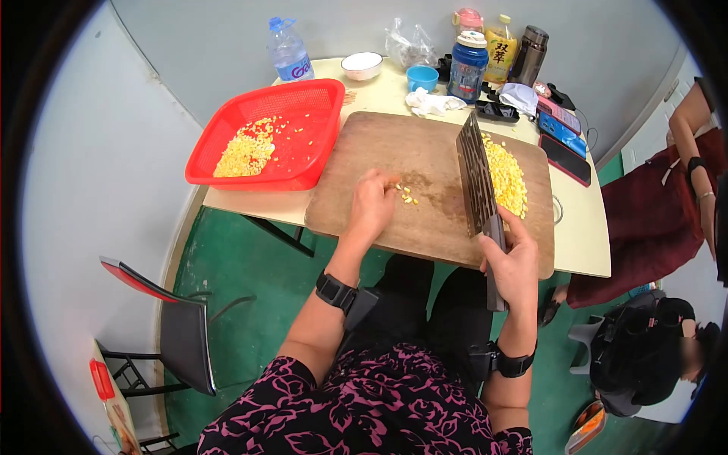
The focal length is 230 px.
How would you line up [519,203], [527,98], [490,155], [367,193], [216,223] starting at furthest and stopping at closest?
1. [216,223]
2. [527,98]
3. [490,155]
4. [519,203]
5. [367,193]

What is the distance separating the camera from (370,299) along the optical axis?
303 mm

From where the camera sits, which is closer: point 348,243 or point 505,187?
point 348,243

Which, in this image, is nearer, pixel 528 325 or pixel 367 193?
pixel 528 325

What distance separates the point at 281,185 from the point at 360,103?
0.952 ft

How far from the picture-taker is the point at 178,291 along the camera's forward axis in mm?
1125

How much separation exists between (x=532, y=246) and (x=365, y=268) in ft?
3.13

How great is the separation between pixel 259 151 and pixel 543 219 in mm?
623

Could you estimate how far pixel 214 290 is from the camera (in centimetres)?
113.4

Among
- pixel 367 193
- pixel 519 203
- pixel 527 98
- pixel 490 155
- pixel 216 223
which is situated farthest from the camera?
pixel 216 223

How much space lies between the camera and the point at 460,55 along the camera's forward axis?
0.38 meters

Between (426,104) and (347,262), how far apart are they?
0.40m

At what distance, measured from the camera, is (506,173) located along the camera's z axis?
368mm

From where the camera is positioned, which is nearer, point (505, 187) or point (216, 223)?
point (505, 187)

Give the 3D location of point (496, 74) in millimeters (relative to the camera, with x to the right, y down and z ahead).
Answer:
(334, -442, 494)

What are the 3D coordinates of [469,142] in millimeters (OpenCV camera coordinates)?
(147, -142, 340)

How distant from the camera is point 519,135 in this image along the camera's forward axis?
453 millimetres

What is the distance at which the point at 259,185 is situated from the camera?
0.40 m

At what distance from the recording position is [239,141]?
19.60 inches

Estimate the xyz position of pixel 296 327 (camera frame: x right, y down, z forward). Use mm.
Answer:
(-121, 145, 306)

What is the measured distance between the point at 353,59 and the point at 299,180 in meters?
0.40

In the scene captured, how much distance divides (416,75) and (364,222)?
1.448 ft

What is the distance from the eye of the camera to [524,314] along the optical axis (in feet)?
0.70
